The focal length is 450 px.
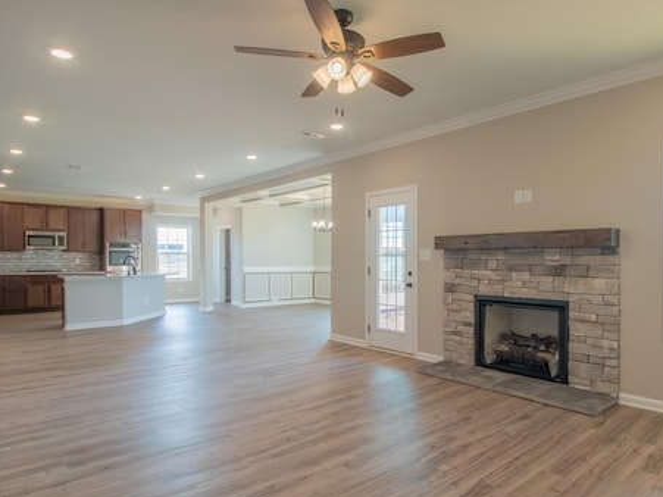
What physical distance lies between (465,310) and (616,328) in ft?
5.07

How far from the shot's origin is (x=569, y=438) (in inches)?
114

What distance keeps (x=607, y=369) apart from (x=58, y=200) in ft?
39.4

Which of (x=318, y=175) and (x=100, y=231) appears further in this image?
(x=100, y=231)

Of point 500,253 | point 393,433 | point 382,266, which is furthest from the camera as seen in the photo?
point 382,266

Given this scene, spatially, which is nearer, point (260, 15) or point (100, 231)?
point (260, 15)

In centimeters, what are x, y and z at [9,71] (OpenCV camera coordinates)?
(-263, -145, 406)

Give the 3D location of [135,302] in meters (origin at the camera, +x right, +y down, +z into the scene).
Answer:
(-3.82, 1.08, 9.32)

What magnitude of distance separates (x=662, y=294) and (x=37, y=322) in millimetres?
10168

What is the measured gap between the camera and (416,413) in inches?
137

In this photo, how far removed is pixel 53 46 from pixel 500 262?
13.7ft

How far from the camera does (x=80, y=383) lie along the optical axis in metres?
4.73

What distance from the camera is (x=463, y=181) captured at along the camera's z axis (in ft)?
16.2

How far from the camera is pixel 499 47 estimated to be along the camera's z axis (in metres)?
3.28

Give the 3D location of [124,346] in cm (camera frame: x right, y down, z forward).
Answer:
(-290, 140, 666)

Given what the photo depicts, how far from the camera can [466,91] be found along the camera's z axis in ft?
13.6

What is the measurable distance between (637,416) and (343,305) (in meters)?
4.06

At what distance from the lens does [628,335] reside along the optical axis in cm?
354

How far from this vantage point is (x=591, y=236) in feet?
11.9

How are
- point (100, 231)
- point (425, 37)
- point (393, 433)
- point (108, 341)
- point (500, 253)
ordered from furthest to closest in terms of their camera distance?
point (100, 231), point (108, 341), point (500, 253), point (393, 433), point (425, 37)

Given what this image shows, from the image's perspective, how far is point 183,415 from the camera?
366cm

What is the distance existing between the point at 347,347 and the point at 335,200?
214cm

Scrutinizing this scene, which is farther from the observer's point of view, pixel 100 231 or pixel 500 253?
pixel 100 231
